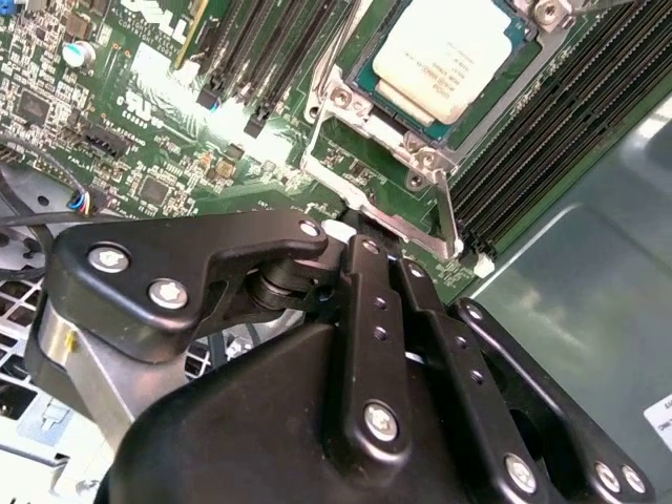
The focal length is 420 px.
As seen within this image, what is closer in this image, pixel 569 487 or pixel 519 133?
pixel 569 487

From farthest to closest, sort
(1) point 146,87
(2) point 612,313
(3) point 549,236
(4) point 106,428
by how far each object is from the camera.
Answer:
(3) point 549,236 > (1) point 146,87 > (2) point 612,313 > (4) point 106,428

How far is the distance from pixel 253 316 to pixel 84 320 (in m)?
0.05

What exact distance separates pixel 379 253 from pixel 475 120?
0.305 feet

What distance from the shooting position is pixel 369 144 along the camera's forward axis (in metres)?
0.19

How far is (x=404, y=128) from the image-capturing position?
0.590ft

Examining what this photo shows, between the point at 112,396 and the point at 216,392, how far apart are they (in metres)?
0.02

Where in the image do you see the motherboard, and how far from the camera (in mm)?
(159, 117), 181 mm

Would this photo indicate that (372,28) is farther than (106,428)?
Yes

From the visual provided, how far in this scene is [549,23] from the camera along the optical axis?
158 millimetres

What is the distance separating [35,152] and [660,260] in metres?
0.26

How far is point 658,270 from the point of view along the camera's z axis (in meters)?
0.14

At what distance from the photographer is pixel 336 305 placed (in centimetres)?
10.5

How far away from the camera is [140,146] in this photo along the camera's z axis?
188 mm

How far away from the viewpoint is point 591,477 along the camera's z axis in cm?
8.0

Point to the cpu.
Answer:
(454, 54)

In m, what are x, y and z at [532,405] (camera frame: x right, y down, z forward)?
(0.049, 0.039, 0.103)

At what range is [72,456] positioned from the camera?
173 mm

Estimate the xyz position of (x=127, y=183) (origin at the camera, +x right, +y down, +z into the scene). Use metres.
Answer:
(-0.099, -0.031, 0.197)
